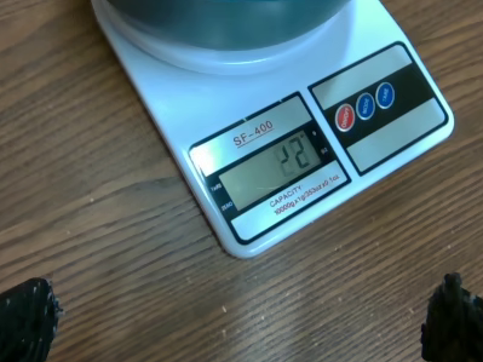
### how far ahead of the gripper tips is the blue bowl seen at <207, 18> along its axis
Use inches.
roughly 3.2 inches

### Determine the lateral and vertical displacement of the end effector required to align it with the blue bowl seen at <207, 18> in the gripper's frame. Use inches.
left 0.6 inches / up 2.2 inches

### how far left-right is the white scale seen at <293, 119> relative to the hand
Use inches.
right 0.9 inches

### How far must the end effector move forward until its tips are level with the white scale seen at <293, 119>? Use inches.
roughly 4.9 inches

